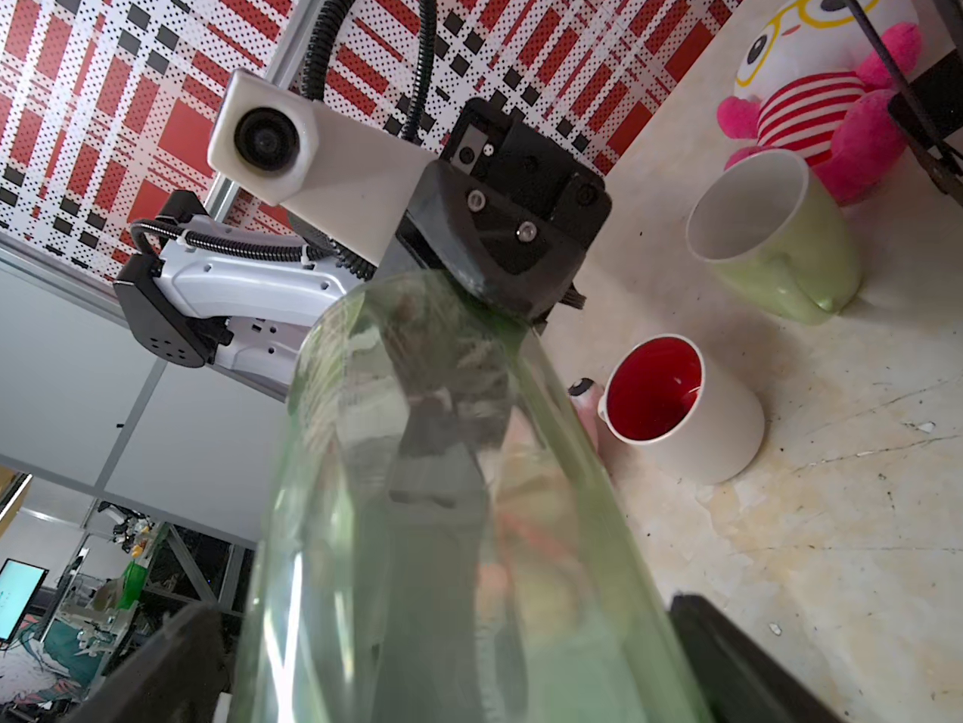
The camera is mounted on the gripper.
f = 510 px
Work out how far the gripper fingertips are from the white mug seen at 657,395. [inches] -> 14.3 inches.
How far in the gripper's pointing direction does the pale green ceramic mug seen at 788,282 lie beyond the fingertips? [inches] -> 9.9 inches.
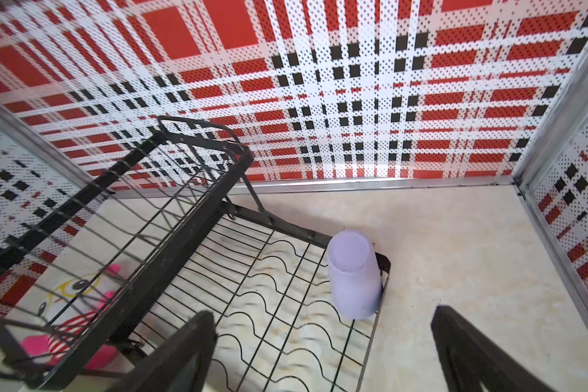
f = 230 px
Work out how far the gripper fingertips are from the lilac tumbler seen at 354,273. [inches] -> 7.6 inches.
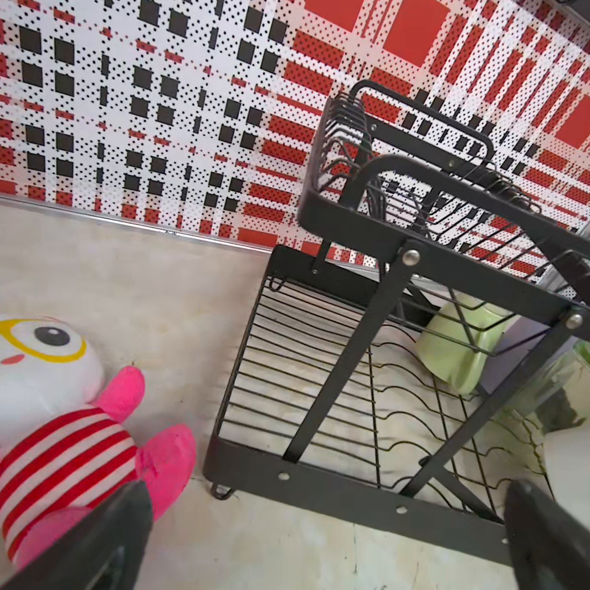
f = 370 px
Work out how far the gripper fingertips are from the dish rack seen at 342,433. [inches] -> 11.7 inches.
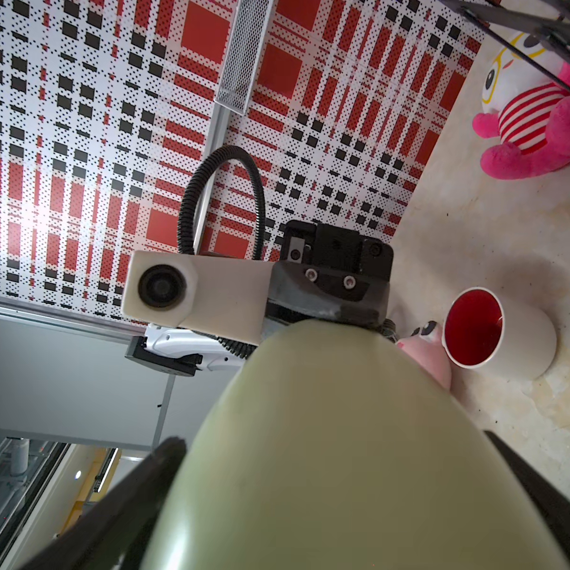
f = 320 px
Work out how far the gripper fingertips are from the pink plush seen at 421,345. [inches] -> 14.4 inches.
